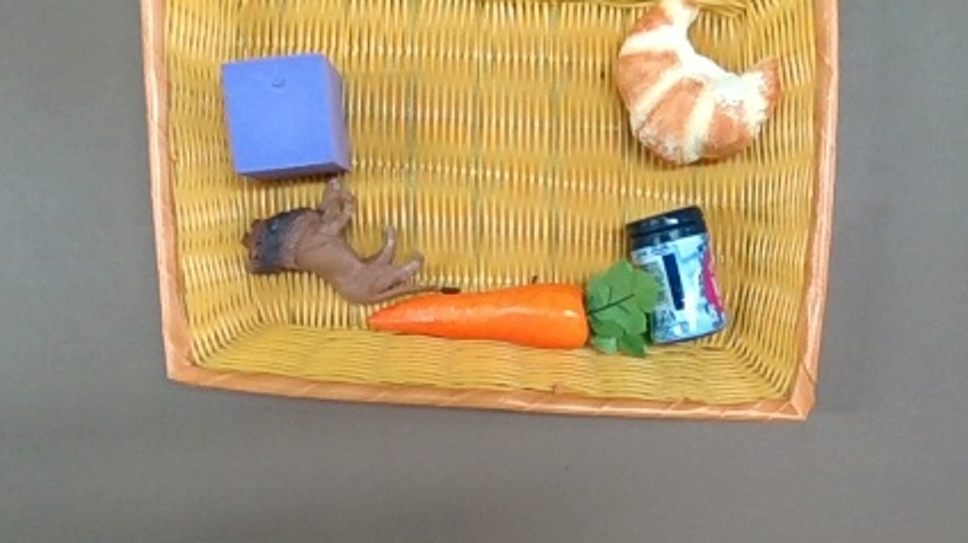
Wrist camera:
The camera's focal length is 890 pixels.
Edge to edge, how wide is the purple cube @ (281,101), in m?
0.064 meters
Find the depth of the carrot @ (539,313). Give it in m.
0.555 meters
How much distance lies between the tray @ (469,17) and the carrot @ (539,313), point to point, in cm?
19.4 centimeters
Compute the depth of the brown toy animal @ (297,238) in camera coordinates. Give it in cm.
55.1 centimeters
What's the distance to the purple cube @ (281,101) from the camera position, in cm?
50.8 centimeters
